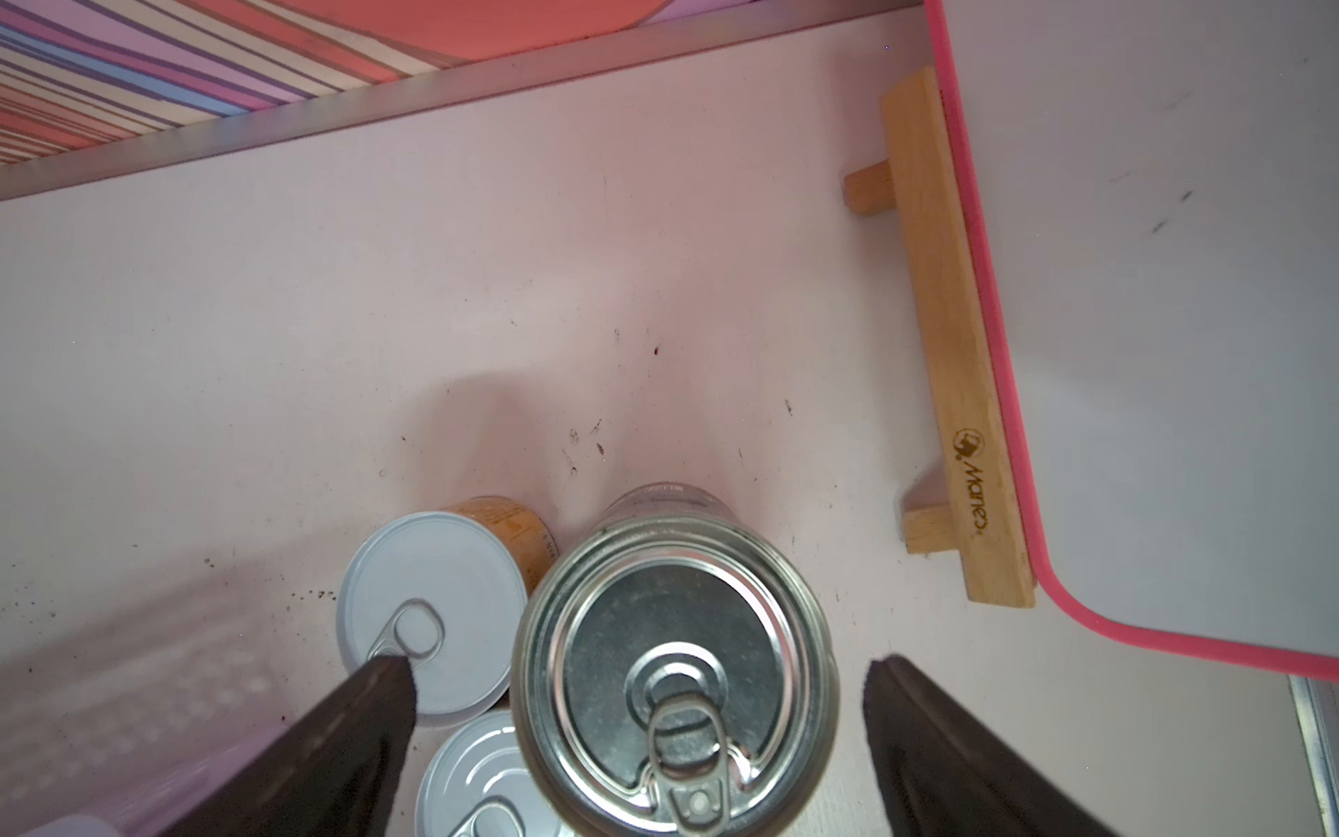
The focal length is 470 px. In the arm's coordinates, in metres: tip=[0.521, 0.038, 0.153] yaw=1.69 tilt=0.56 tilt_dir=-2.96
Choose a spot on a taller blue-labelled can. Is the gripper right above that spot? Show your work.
Taller blue-labelled can: pixel (674, 675)
Where the gripper would land: (653, 630)
Gap right in the picture: about 0.006 m
Gap up in the picture: about -0.011 m
Picture right, in the arm's axes = (cos(yaw), sin(yaw)) = (cos(1.69), sin(1.69)) = (-0.119, 0.993)
Picture up, in the arm's axes = (-sin(yaw), cos(yaw)) = (-0.993, -0.119)
Move = gap right * picture right + gap up * picture up = 0.006 * (-0.119, 0.993) + (-0.011) * (-0.993, -0.119) = (0.010, 0.007) m
New position = tip + move = (0.521, 0.038) + (0.010, 0.007) = (0.531, 0.045) m
Length of the move = sqrt(0.010^2 + 0.007^2) = 0.012 m
Lined up (within 0.02 m)? 0.012 < 0.02, so yes
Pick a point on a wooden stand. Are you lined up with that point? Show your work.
Wooden stand: pixel (949, 362)
Where the gripper would land: (653, 630)
Gap right in the picture: about 0.110 m
Gap up in the picture: about 0.079 m
Picture right, in the arm's axes = (cos(yaw), sin(yaw)) = (cos(1.69), sin(1.69)) = (-0.119, 0.993)
Picture up, in the arm's axes = (-sin(yaw), cos(yaw)) = (-0.993, -0.119)
Move = gap right * picture right + gap up * picture up = 0.110 * (-0.119, 0.993) + 0.079 * (-0.993, -0.119) = (-0.092, 0.100) m
New position = tip + move = (0.521, 0.038) + (-0.092, 0.100) = (0.429, 0.138) m
Length of the move = sqrt((-0.092)^2 + 0.100^2) = 0.136 m
Lined up (within 0.02 m)? 0.136 >= 0.02, so no
